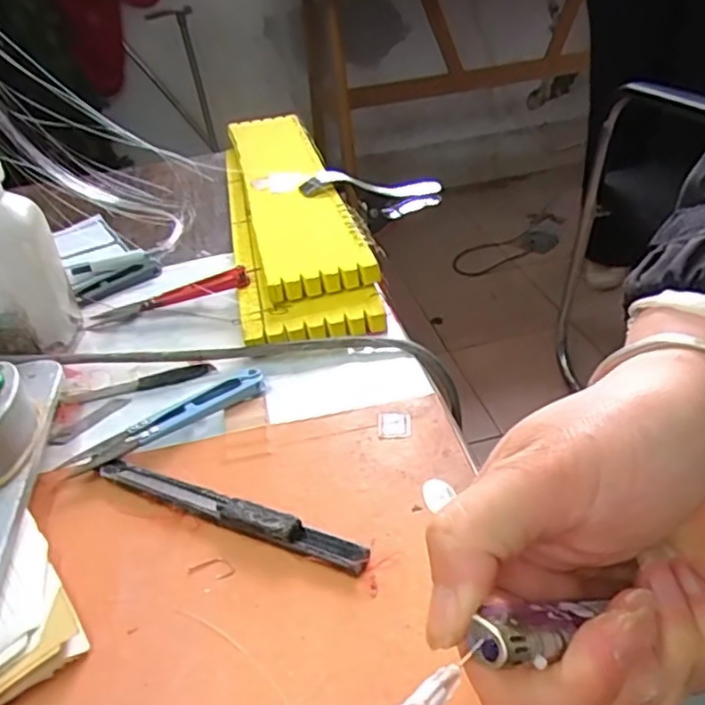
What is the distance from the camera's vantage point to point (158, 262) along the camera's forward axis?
0.466 meters

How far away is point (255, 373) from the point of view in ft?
1.111

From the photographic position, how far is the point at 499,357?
4.632 feet

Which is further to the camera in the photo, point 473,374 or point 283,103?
point 283,103

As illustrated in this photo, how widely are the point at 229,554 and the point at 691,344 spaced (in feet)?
0.579

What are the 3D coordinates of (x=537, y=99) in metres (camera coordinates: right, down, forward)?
(0.579, -0.794, 2.096)

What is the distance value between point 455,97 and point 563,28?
1.039ft

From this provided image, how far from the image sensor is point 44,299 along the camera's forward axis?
361 mm

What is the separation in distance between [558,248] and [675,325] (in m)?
1.622

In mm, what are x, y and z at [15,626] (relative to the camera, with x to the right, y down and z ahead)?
(-113, 92, 225)

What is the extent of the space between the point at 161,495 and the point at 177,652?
0.234 feet

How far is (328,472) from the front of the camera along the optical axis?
286 millimetres

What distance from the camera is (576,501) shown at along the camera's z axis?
0.169 m

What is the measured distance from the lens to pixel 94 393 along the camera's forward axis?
1.154ft

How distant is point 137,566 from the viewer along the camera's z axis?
0.830ft

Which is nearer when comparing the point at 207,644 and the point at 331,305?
the point at 207,644

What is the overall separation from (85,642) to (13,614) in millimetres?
28

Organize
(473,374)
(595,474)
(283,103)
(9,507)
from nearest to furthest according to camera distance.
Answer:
(595,474)
(9,507)
(473,374)
(283,103)

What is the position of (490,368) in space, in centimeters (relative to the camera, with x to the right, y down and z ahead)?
(28.9, 3.2, 139.5)

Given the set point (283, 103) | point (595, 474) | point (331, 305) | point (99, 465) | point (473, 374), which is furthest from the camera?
point (283, 103)

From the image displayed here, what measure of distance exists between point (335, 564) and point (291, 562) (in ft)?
0.057

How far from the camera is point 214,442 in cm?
30.8
